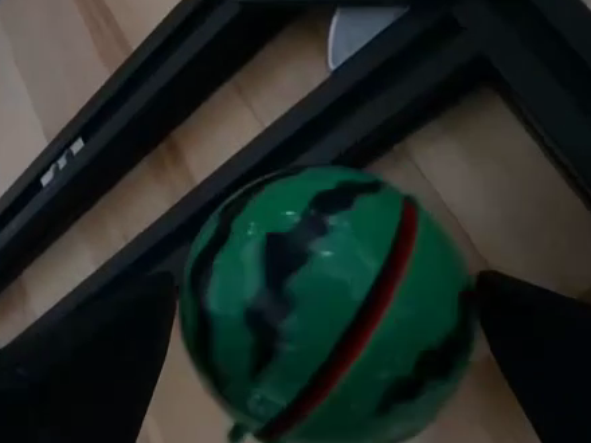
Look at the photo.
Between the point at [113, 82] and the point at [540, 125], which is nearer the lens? The point at [540, 125]
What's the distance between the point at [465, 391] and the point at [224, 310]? 7.0 centimetres
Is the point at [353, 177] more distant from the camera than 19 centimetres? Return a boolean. False
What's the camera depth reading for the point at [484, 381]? 11.2 centimetres
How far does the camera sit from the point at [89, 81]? 18.5 centimetres
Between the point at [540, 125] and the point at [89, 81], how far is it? 17.3 centimetres
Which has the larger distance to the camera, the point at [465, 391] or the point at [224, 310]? The point at [465, 391]
